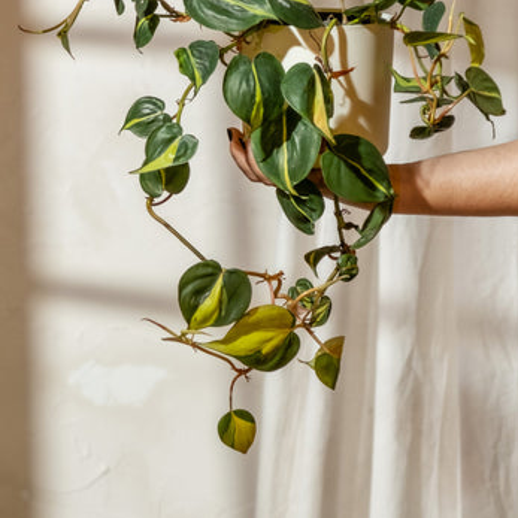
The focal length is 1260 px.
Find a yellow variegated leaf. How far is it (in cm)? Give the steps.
Pixel: (256, 332)
Opposite edges: (205, 347), (293, 315)
Size in pixels = sqrt((293 - 205)^2 + (347 - 315)^2) = 94 px
Physical size: about 8.6 cm
Distance = focal length * physical size / size in pixels = 1260 * 8.6 / 94 = 115.3 cm
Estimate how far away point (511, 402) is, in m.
1.810
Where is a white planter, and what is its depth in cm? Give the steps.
Pixel: (344, 57)
Opposite edges: (272, 27), (388, 108)
Size in pixels = sqrt((388 - 272)^2 + (108 - 27)^2) = 141 px
Physical size: about 13.4 cm
Distance = focal length * physical size / size in pixels = 1260 * 13.4 / 141 = 119.7 cm
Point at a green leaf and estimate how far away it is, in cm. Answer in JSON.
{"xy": [226, 0], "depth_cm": 113.4}
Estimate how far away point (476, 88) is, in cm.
127.2
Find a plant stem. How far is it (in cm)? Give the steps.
Pixel: (172, 229)
Opposite edges: (145, 202), (203, 260)
Size in pixels = sqrt((203 - 145)^2 + (260 - 202)^2) = 82 px
Physical size: about 8.1 cm
Distance = focal length * physical size / size in pixels = 1260 * 8.1 / 82 = 124.5 cm
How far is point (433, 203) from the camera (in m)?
1.224
